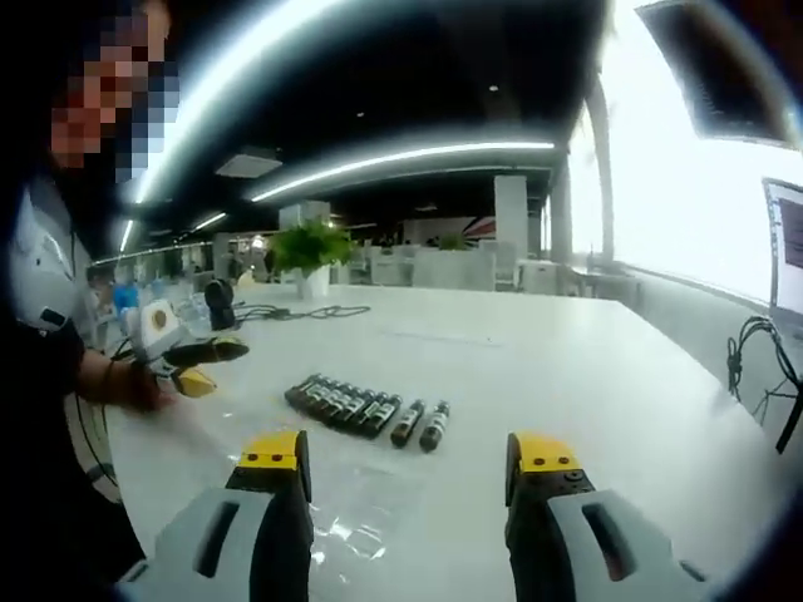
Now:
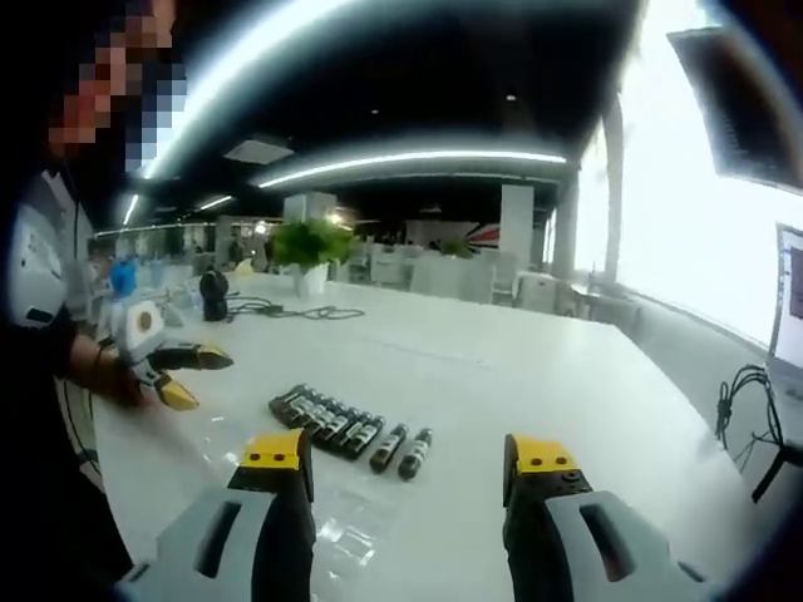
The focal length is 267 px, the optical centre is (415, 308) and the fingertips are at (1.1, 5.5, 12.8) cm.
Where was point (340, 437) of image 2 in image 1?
[359, 416]
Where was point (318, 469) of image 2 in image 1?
[335, 451]
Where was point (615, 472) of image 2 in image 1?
[627, 440]
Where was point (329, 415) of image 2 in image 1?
[346, 398]
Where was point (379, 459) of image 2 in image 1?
[400, 433]
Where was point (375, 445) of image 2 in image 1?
[395, 421]
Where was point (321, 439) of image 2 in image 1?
[340, 421]
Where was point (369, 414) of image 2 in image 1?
[385, 394]
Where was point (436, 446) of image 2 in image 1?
[454, 419]
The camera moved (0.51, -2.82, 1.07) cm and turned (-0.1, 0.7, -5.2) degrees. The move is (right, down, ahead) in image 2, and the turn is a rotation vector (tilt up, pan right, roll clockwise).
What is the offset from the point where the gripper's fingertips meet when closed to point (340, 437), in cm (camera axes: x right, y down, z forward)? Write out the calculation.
Same point in image 1: (359, 416)
Lens distortion: too large to triangulate
Depth: about 25.1 cm
Right of the camera: about -8.0 cm
Down from the camera: about 13.7 cm
Offset = (right, down, depth) - fingertips = (-8.0, 13.7, 25.1) - (1.1, 5.5, 12.8) = (-9.1, 8.2, 12.3) cm
Between the fingers? no
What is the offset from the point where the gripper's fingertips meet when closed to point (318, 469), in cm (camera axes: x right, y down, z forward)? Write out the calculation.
Same point in image 1: (335, 451)
Lens distortion: too large to triangulate
Depth: about 21.5 cm
Right of the camera: about -9.6 cm
Down from the camera: about 16.0 cm
Offset = (right, down, depth) - fingertips = (-9.6, 16.0, 21.5) - (1.1, 5.5, 12.8) = (-10.7, 10.5, 8.7) cm
Between the fingers? no
